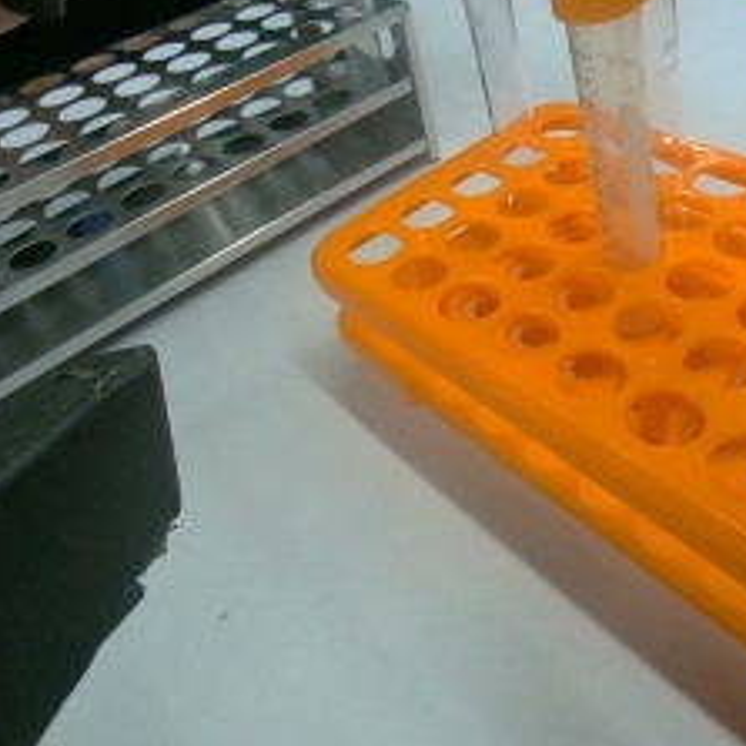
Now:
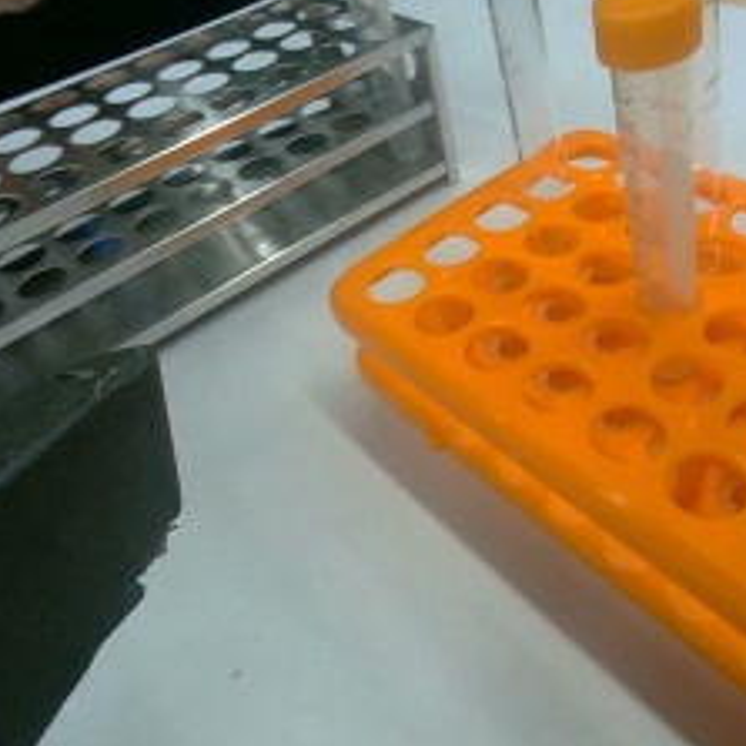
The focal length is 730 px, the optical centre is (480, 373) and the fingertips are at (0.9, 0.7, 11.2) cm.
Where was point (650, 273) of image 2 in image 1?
[614, 230]
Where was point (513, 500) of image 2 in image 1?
[490, 448]
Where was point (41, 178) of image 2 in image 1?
[33, 158]
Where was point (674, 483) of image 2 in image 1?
[638, 420]
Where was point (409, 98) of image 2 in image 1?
[388, 75]
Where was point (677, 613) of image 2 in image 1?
[645, 547]
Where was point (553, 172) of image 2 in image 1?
[526, 142]
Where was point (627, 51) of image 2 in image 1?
[580, 5]
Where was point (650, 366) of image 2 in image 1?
[615, 314]
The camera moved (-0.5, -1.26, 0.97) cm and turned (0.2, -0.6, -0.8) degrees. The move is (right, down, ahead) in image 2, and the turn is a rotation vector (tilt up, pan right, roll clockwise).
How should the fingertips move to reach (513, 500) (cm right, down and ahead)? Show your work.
In image 1: (490, 448)
Lens distortion: small
Corrected for the turn = (490, 448) rotated by (-0.2, 0.6, 0.8) degrees = (497, 451)
Shift in y = 451 - 500 = -49 px
Pixels from centre = 451 - 373 = 78 px
Depth = (focal length · move down - pixels from centre · move ahead) / shift = (730 · (-1.26) - 78 · 0.97) / (-49) = (-919.8 - 75.66) / (-49) = -995.46 / (-49) = 20.3 cm
Right of the camera = (x - centre x) · depth / focal length = (513 - 480) · 20.3 / 730 = 0.9 cm
Down from the camera = (y - centre y) · depth / focal length = (500 - 373) · 20.3 / 730 = 3.5 cm
Offset = (right, down, depth) - fingertips = (0.9, 3.5, 20.3) - (0.9, 0.7, 11.2) = (0.0, 2.8, 9.1) cm
Between the fingers? no
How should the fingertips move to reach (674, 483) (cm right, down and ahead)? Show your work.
In image 1: (638, 420)
Lens distortion: small
Corrected for the turn = (638, 420) rotated by (-0.2, 0.6, 0.8) degrees = (645, 425)
Shift in y = 425 - 483 = -58 px
Pixels from centre = 425 - 373 = 52 px
Depth = (focal length · move down - pixels from centre · move ahead) / shift = (730 · (-1.26) - 52 · 0.97) / (-58) = (-919.8 - 50.44) / (-58) = -970.24 / (-58) = 16.7 cm
Right of the camera = (x - centre x) · depth / focal length = (674 - 480) · 16.7 / 730 = 4.4 cm
Down from the camera = (y - centre y) · depth / focal length = (483 - 373) · 16.7 / 730 = 2.5 cm
Offset = (right, down, depth) - fingertips = (4.4, 2.5, 16.7) - (0.9, 0.7, 11.2) = (3.5, 1.8, 5.5) cm
Between the fingers? no
